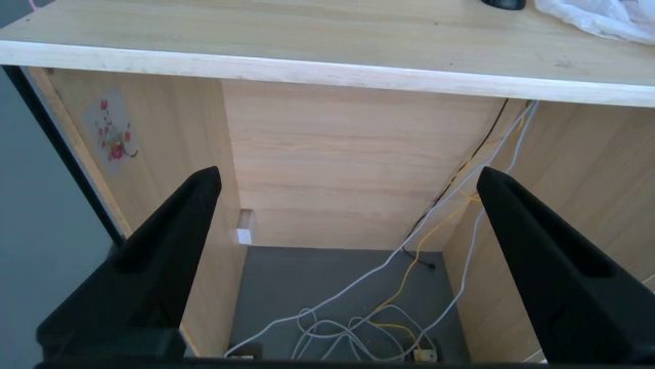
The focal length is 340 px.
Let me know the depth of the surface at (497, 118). 34 inches
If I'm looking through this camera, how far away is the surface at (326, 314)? 44 inches
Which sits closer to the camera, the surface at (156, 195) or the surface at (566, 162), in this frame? the surface at (156, 195)
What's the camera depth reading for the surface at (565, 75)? 11 inches
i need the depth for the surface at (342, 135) 36 inches
